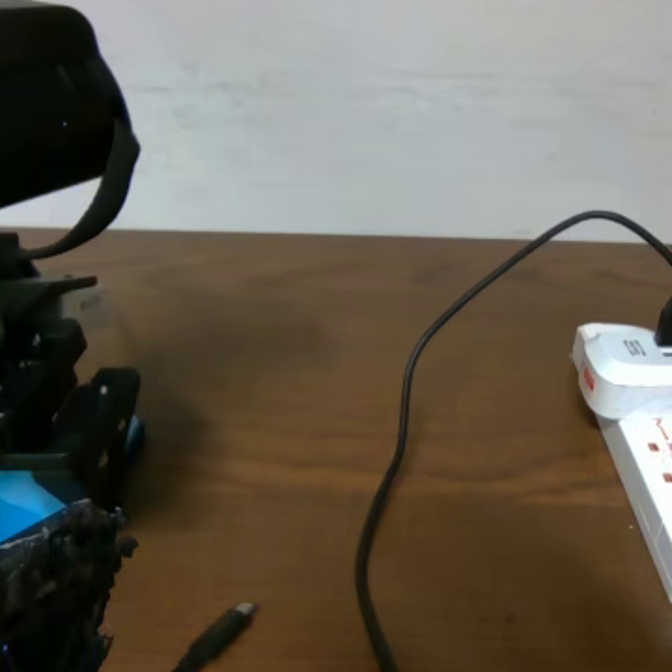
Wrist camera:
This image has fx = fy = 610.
How big is the gap between the gripper tips and the white adapter @ (648,383) (cm)? No need to be exact. Just the number.
27
